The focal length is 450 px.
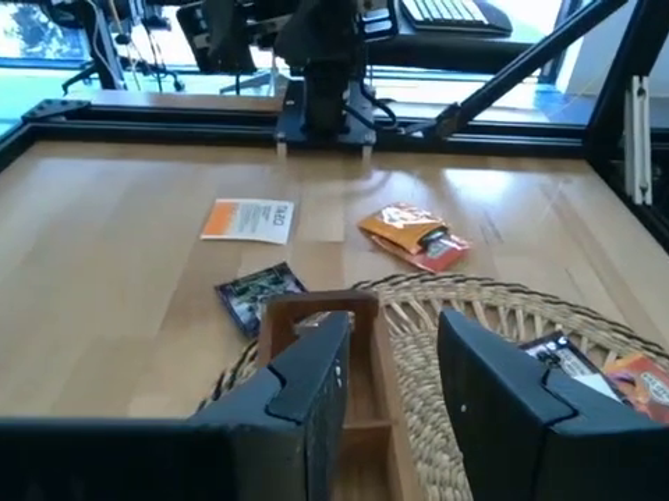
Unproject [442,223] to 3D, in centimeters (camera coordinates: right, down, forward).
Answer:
(10.7, -2.7, 44.1)

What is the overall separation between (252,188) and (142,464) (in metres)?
0.484

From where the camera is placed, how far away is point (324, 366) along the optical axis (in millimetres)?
76

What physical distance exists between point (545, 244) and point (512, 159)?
183mm

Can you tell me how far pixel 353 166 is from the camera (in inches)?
21.69

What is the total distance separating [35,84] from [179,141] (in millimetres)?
3041

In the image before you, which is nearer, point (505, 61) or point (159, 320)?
point (159, 320)

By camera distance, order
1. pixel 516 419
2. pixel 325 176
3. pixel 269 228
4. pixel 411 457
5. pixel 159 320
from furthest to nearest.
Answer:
pixel 325 176, pixel 269 228, pixel 159 320, pixel 411 457, pixel 516 419

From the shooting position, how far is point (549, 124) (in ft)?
1.978

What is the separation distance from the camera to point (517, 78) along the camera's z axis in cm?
51.6

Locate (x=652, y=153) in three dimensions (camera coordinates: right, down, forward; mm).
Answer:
(412, -126, 562)

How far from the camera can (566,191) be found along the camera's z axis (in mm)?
520

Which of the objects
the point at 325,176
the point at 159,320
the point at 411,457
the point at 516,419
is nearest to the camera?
the point at 516,419

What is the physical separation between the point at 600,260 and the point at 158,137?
0.526m

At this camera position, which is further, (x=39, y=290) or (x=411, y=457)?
(x=39, y=290)

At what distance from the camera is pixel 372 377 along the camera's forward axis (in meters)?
0.299

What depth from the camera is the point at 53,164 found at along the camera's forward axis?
1.748ft

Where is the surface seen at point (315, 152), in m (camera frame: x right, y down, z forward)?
(-0.023, -0.125, 0.577)

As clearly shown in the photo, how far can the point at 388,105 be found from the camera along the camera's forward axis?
0.656m

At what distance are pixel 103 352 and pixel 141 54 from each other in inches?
85.74

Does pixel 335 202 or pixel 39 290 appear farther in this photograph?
pixel 335 202

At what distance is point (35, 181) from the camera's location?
50.4cm

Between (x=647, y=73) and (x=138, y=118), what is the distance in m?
0.635
